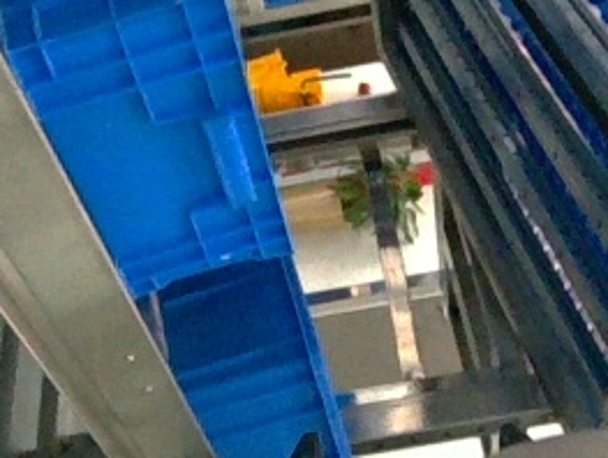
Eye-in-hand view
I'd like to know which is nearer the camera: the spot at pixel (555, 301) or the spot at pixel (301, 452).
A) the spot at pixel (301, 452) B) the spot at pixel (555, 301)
A
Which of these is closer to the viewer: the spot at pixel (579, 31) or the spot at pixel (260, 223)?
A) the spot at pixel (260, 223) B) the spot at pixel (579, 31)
A
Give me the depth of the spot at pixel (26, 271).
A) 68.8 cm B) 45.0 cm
A
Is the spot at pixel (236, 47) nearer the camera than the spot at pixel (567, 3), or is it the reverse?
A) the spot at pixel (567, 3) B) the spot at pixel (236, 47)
B
